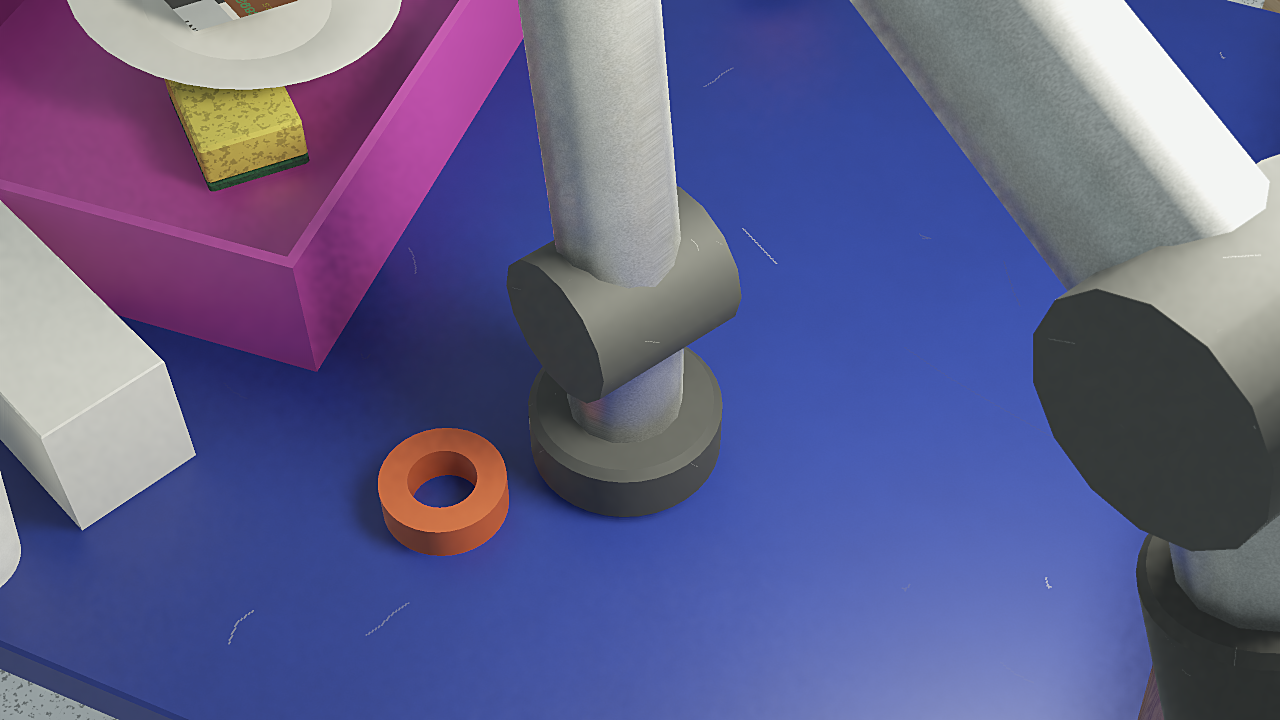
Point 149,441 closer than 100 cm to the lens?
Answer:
Yes
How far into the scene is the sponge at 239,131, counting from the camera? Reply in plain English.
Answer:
Around 90.4 cm.
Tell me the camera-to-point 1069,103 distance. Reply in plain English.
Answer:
Somewhere near 39.5 cm.
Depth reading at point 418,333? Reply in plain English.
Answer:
Roughly 85.9 cm from the viewpoint.
